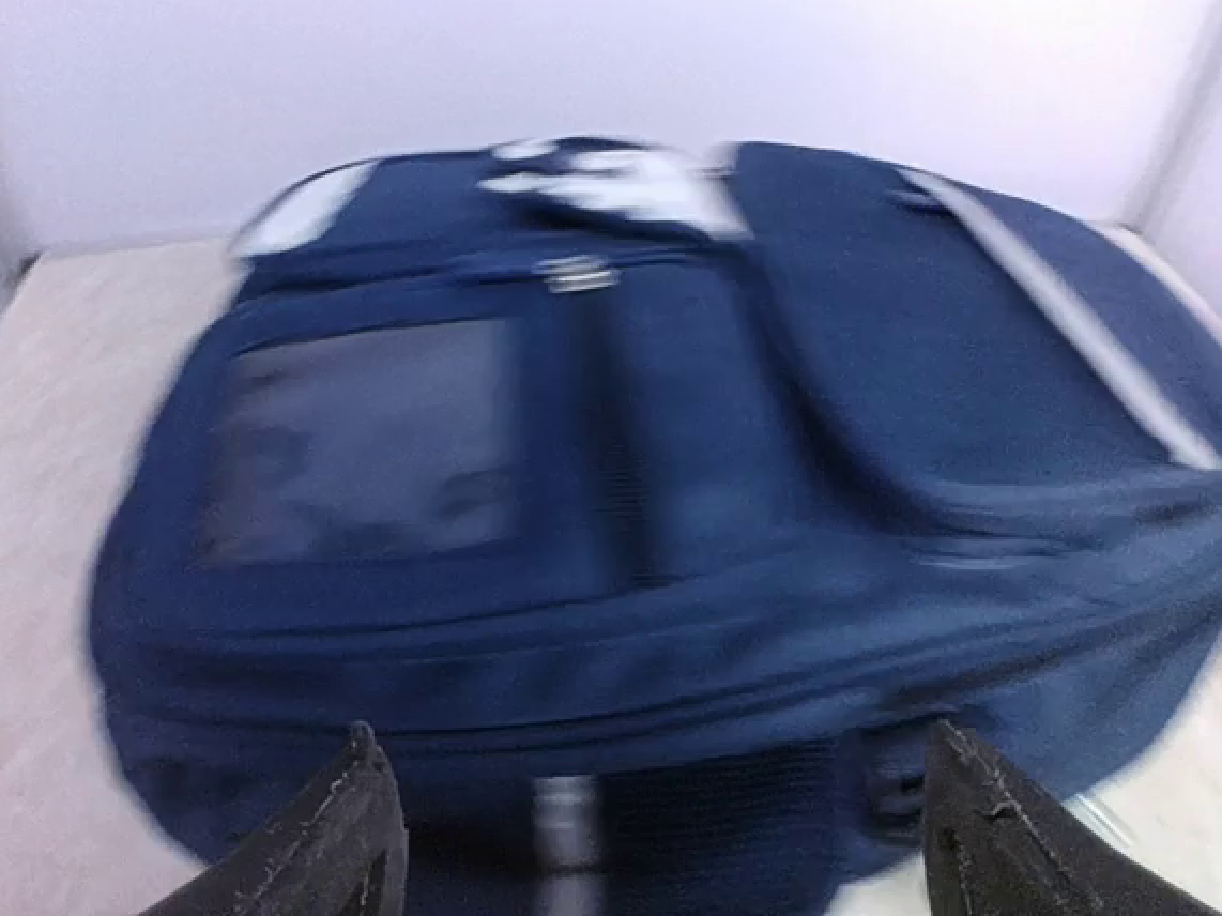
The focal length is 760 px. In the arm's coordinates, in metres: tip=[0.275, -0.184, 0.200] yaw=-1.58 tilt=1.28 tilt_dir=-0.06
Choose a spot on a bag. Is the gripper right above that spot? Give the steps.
Bag: at (619, 471)
Going straight down, the gripper lands at: (601, 892)
Offset right in the image ~ -0.003 m
Offset up in the image ~ 0.092 m
Image right, in the arm's axes = (cos(yaw), sin(yaw)) = (cos(-1.58), sin(-1.58)) = (-0.009, -1.000)
Image up, in the arm's axes = (-sin(yaw), cos(yaw)) = (1.000, -0.009)
Move = offset right * image right + offset up * image up = -0.003 * (-0.009, -1.000) + 0.092 * (1.000, -0.009) = (0.092, 0.002) m
Target = tip + move = (0.275, -0.184) + (0.092, 0.002) = (0.367, -0.182) m
Distance to move = sqrt(0.092**2 + 0.002**2) = 0.092 m
Lined up (within 0.02 m)? 0.092 >= 0.02, so no
